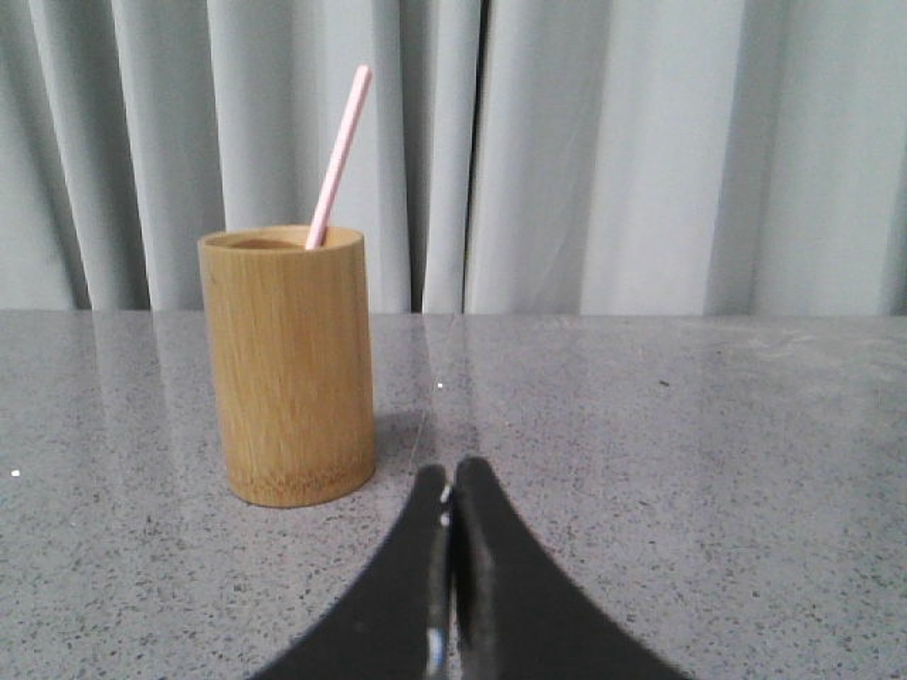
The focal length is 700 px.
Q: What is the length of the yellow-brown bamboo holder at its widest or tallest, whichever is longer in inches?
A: 5.9
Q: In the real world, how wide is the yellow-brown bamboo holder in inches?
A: 3.0
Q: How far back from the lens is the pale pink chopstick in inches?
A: 15.3
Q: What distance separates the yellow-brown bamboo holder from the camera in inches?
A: 12.9
